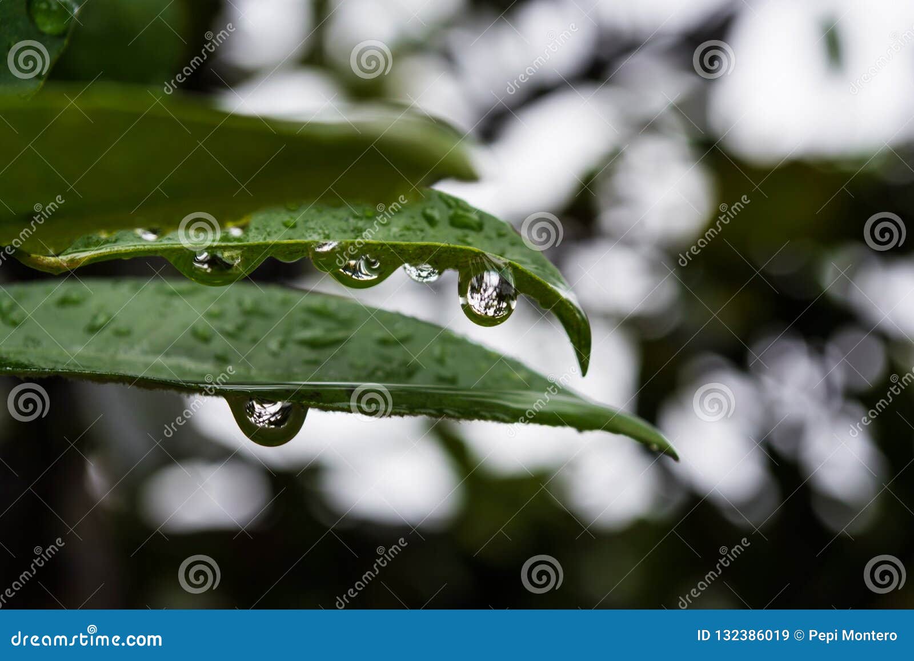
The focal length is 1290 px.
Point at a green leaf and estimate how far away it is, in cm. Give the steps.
Pixel: (333, 249)
Edge pixels: (0, 231), (557, 272)
Size in pixels = sqrt((557 - 0)^2 + (272 - 231)^2) = 559 px
Physical size ≈ 3.2 cm
Depth = focal length * physical size / size in pixels = 1290 * 3.2 / 559 = 7.4 cm
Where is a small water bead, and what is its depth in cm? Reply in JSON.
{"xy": [268, 419], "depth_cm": 8.7}
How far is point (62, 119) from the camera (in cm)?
6.6
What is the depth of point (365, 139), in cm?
6.2
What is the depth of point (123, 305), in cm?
9.4
